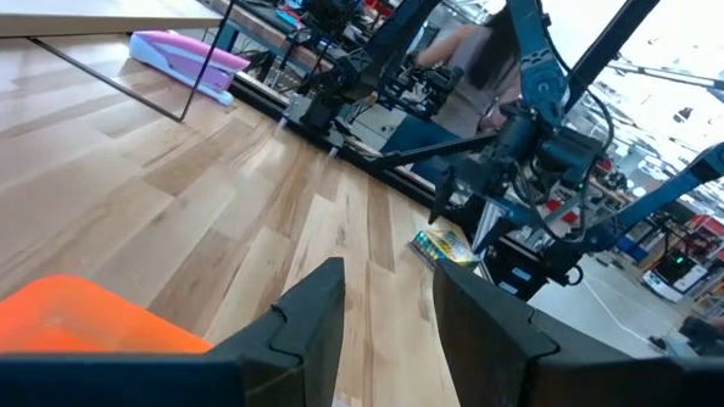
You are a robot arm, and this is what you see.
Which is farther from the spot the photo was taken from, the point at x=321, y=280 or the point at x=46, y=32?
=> The point at x=46, y=32
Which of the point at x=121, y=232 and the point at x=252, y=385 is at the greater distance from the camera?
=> The point at x=121, y=232
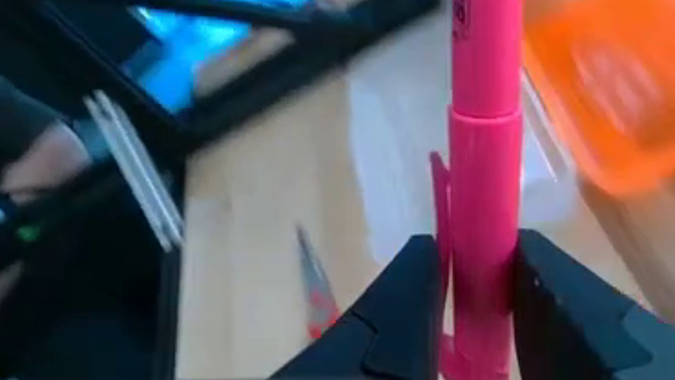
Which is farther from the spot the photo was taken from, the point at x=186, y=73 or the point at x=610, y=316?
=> The point at x=186, y=73
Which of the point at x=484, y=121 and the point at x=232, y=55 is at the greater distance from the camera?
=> The point at x=232, y=55
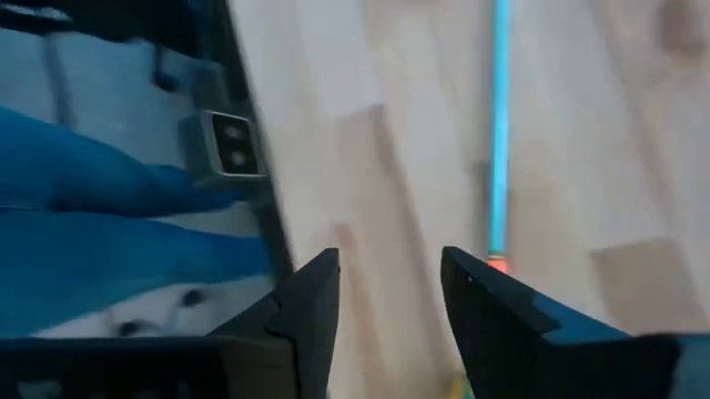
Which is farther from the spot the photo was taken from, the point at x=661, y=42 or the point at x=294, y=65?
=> The point at x=294, y=65
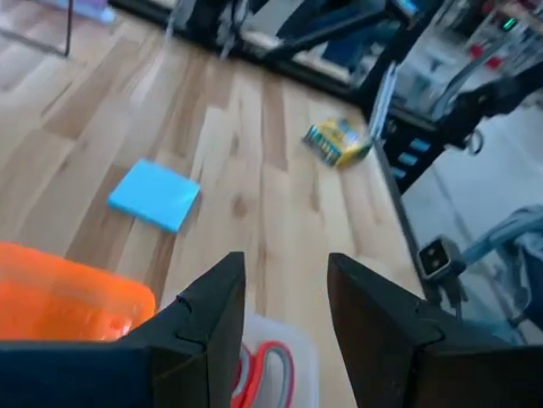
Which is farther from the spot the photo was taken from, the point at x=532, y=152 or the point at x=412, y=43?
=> The point at x=532, y=152
